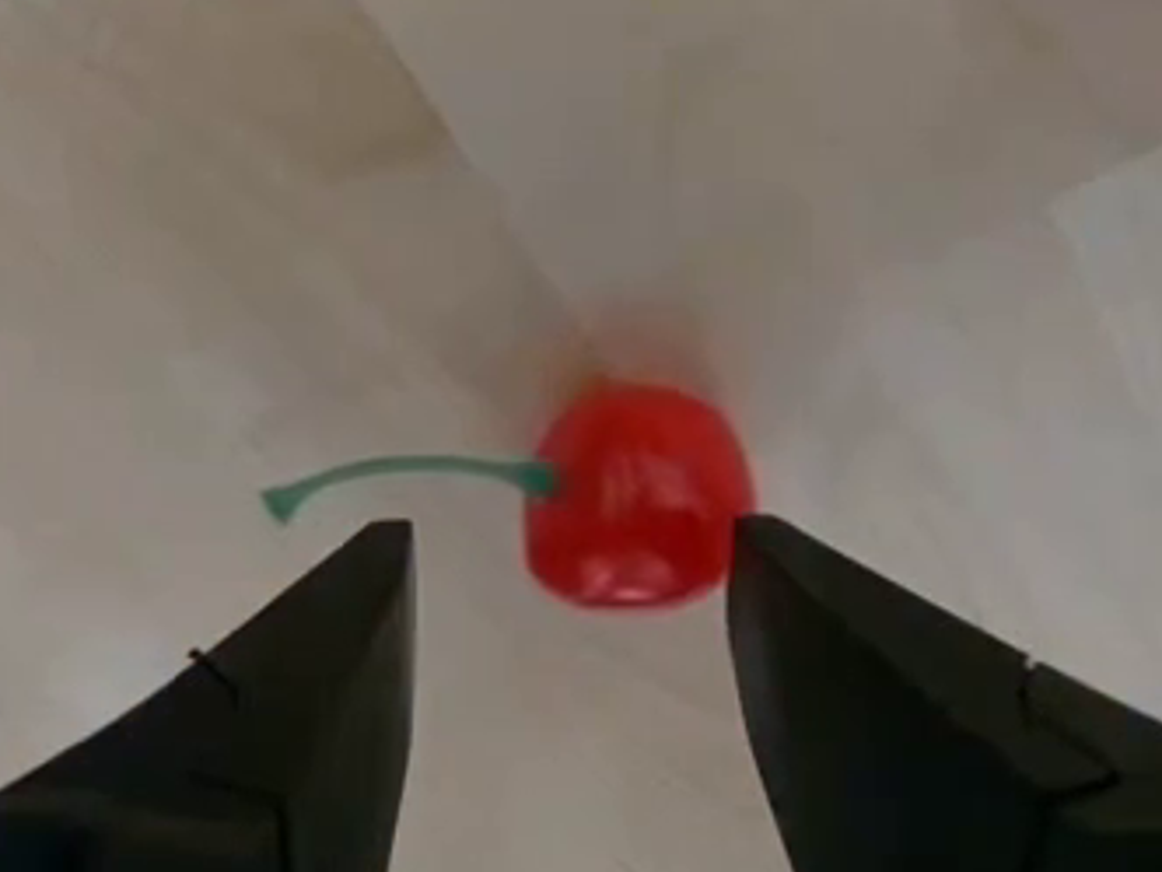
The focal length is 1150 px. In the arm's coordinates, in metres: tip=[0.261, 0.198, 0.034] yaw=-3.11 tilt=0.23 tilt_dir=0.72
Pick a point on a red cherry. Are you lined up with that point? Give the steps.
Red cherry: pixel (631, 495)
Going straight down, the gripper lands at: (596, 441)
Gap right in the picture ≈ 0.005 m
Gap up in the picture ≈ -0.004 m
Picture right, in the arm's axes = (cos(yaw), sin(yaw)) = (cos(-3.11), sin(-3.11)) = (-1.000, -0.032)
Picture up, in the arm's axes = (-sin(yaw), cos(yaw)) = (0.032, -1.000)
Move = gap right × picture right + gap up × picture up = 0.005 × (-1.000, -0.032) + (-0.004) × (0.032, -1.000) = (-0.005, 0.004) m
Goal = tip + move = (0.261, 0.198) + (-0.005, 0.004) = (0.256, 0.202) m
Length of the move = √((-0.005)² + 0.004²) = 0.006 m
Lined up (within 0.02 m)? 0.006 < 0.02, so yes
